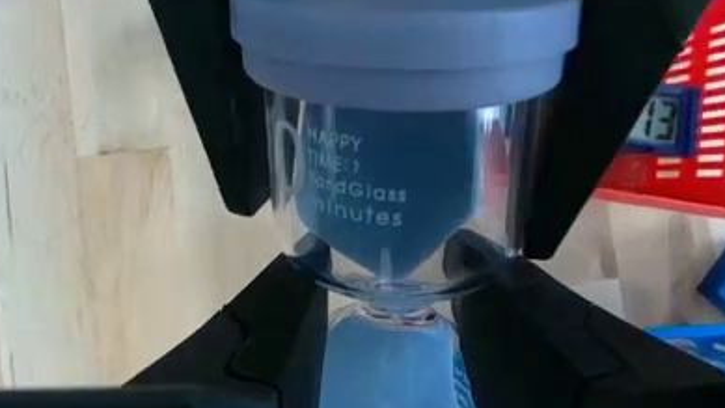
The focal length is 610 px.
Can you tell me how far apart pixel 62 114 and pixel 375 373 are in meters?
0.259

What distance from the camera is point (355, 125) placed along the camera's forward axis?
69 millimetres

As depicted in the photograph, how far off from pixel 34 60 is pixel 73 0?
35 millimetres

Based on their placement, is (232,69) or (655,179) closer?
(232,69)

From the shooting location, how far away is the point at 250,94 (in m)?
0.085

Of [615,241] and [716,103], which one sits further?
[615,241]

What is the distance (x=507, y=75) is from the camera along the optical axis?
2.49 inches

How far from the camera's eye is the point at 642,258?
325mm

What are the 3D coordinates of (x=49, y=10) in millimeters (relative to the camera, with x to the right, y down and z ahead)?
(-154, -95, 286)

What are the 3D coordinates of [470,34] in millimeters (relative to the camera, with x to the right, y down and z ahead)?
(11, -17, 59)

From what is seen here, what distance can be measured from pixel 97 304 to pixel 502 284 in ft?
0.841

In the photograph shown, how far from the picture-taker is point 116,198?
0.291m

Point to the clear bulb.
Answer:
[291,149]

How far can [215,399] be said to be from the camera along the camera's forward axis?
0.044 m

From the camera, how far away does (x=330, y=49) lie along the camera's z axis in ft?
0.202

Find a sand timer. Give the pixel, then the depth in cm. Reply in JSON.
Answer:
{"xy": [399, 185], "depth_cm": 7.2}

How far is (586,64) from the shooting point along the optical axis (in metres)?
0.072

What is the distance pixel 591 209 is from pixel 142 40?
9.65 inches

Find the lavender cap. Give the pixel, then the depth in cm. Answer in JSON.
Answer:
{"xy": [399, 27], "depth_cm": 5.8}

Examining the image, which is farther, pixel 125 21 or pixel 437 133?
pixel 125 21
